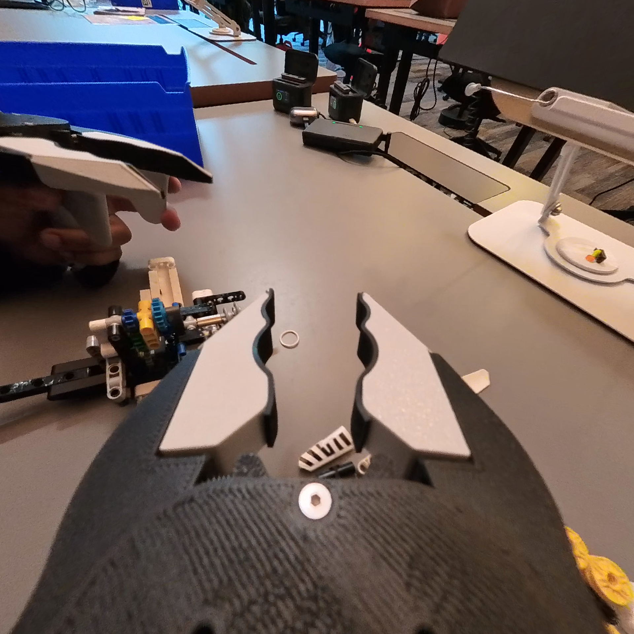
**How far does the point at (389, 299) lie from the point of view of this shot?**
The depth is 26.4 cm.

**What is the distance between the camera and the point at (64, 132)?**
Close to 18.8 cm.

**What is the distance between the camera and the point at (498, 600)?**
Somewhere near 3.9 cm.

